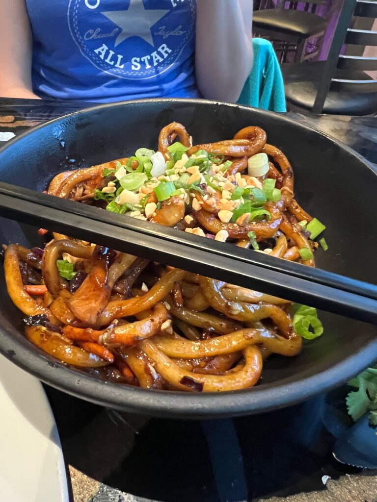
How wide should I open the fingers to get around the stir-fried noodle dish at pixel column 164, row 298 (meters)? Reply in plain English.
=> Measured across, the stir-fried noodle dish at pixel column 164, row 298 comes to 0.160 meters.
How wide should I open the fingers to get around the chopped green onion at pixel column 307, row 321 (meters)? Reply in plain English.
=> Measured across, the chopped green onion at pixel column 307, row 321 comes to 0.014 meters.
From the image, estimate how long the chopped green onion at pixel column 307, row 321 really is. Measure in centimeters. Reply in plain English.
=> The maximum extent of the chopped green onion at pixel column 307, row 321 is roughly 2.1 centimeters.
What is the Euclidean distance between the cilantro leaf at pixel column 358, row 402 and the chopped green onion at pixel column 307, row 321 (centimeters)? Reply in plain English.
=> The vector from the cilantro leaf at pixel column 358, row 402 to the chopped green onion at pixel column 307, row 321 has a length of 4.8 centimeters.
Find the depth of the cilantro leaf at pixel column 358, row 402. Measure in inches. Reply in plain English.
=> The range from the camera to the cilantro leaf at pixel column 358, row 402 is 9.8 inches.
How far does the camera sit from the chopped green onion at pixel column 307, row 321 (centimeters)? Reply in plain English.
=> The chopped green onion at pixel column 307, row 321 is at a depth of 25.3 centimeters.
